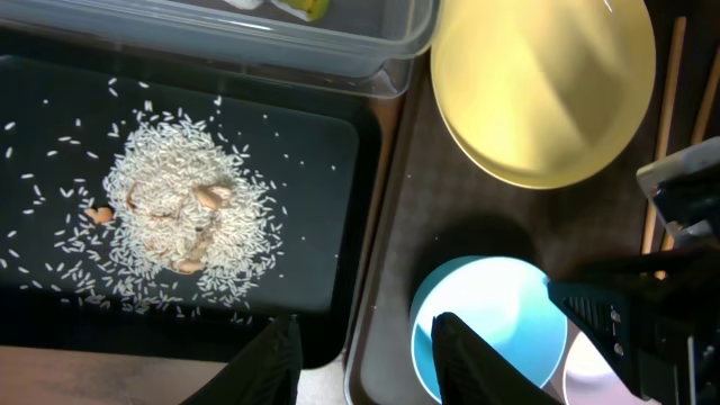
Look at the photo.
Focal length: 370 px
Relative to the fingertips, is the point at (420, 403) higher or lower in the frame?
Lower.
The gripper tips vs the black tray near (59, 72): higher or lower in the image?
Lower.
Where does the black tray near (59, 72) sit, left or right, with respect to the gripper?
Left.
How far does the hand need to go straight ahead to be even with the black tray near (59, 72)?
183 mm.
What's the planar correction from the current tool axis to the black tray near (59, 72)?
202 mm to the left, 44 mm up.
